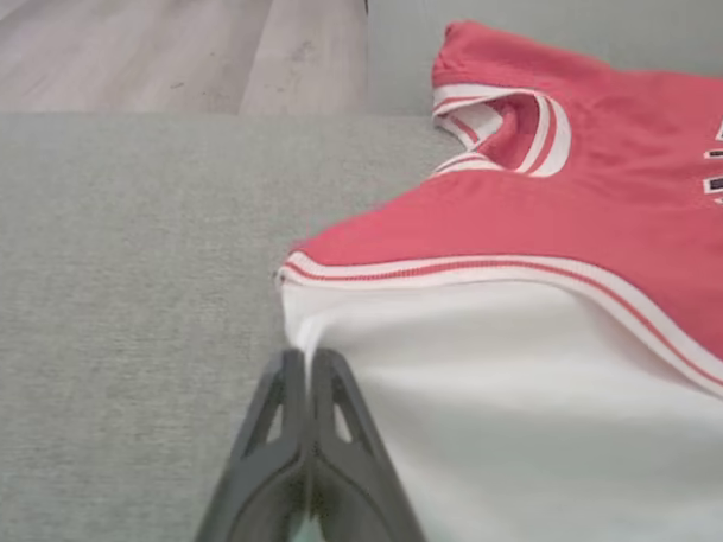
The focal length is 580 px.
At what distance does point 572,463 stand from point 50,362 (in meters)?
0.147

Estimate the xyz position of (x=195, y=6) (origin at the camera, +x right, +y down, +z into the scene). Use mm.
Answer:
(-470, -748, 1664)

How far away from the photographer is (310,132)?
0.976 feet

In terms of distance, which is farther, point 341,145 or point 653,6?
point 653,6

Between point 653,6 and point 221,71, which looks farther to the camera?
point 221,71

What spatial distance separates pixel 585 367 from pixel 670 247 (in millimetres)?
82

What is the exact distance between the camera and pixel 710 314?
0.506 feet

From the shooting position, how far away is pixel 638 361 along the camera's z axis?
146 mm

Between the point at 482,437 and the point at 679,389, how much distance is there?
4.9cm

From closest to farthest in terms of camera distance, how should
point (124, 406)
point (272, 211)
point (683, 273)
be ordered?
point (124, 406) < point (683, 273) < point (272, 211)

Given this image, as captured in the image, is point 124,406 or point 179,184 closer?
point 124,406

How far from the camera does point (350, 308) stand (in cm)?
14.3

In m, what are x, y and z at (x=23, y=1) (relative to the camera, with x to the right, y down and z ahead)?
(-0.969, -0.778, 1.632)

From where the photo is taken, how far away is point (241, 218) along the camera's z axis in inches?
9.10

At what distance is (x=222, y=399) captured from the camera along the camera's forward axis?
0.523 ft

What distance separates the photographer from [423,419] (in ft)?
0.422

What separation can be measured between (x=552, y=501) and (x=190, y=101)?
117.5cm

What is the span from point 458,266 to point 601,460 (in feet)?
0.194

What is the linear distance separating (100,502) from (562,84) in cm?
28.5

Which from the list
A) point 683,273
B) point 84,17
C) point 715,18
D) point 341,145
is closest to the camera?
point 683,273

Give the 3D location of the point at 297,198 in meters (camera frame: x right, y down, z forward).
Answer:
(-0.027, -0.030, 0.245)

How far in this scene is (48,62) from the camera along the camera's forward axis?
1.298m

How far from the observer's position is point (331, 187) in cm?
25.3
